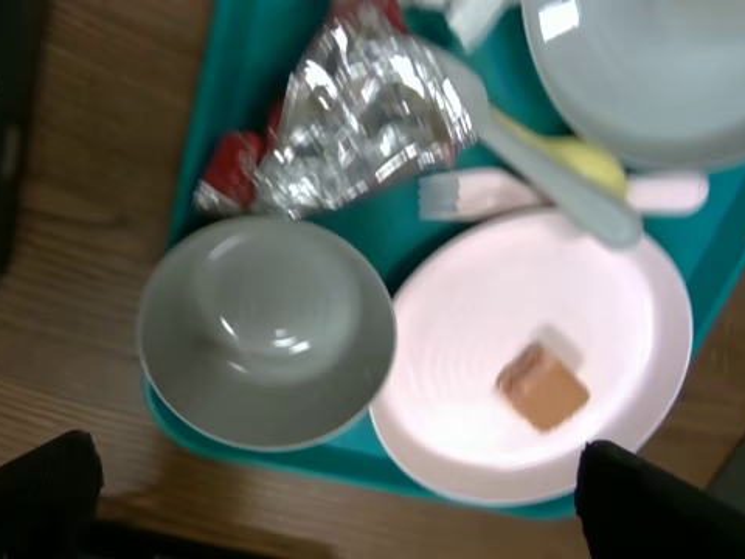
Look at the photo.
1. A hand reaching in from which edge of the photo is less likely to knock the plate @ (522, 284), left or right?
Left.
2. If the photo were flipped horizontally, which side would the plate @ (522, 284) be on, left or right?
Left.
